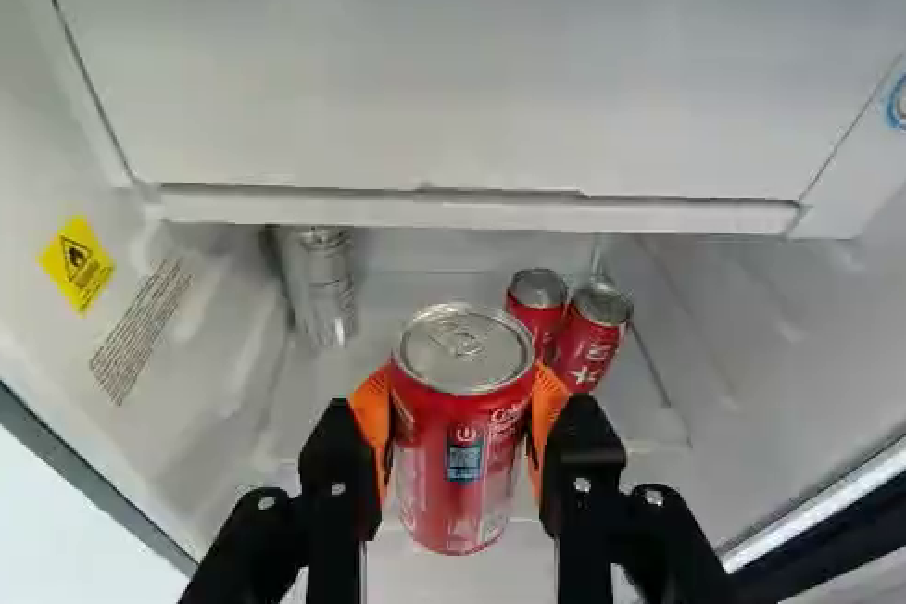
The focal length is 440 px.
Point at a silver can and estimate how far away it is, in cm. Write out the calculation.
Position in the image: (317, 252)
Edge pixels: (286, 287), (352, 283)
Size in the image = √((352 − 286)² + (287 − 283)²) = 66 px
True size ≈ 5.9 cm
Distance = focal length × true size / size in the image = 440 × 5.9 / 66 = 39.3 cm
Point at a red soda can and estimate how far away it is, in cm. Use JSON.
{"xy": [536, 299], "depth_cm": 39.3}
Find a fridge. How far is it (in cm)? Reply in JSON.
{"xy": [695, 84], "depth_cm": 18.6}
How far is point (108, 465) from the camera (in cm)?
20.6
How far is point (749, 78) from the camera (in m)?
0.19
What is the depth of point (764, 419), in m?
0.33
